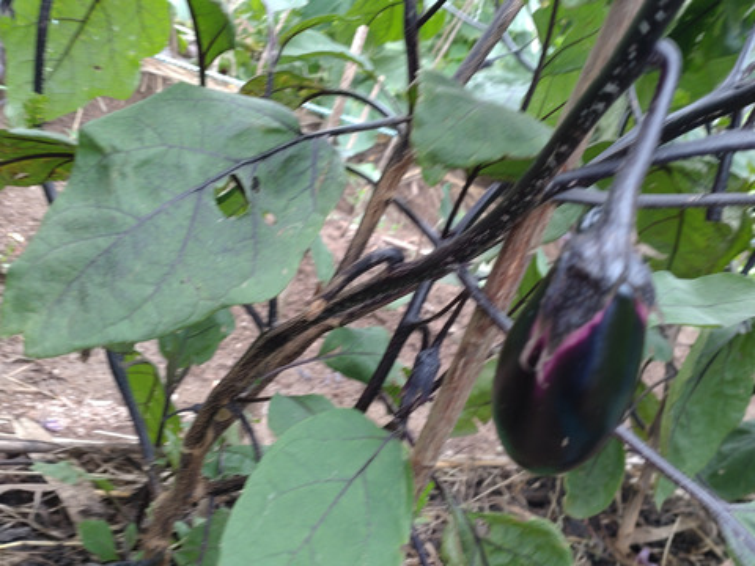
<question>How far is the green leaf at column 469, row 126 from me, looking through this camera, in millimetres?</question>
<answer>Approx. 503 millimetres.</answer>
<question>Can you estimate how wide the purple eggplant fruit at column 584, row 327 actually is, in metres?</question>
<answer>Approx. 0.051 metres.</answer>
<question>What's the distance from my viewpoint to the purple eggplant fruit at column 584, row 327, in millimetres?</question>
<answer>Approx. 427 millimetres.</answer>
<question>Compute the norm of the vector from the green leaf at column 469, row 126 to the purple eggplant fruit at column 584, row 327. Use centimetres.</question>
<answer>Approx. 12.7 centimetres.</answer>
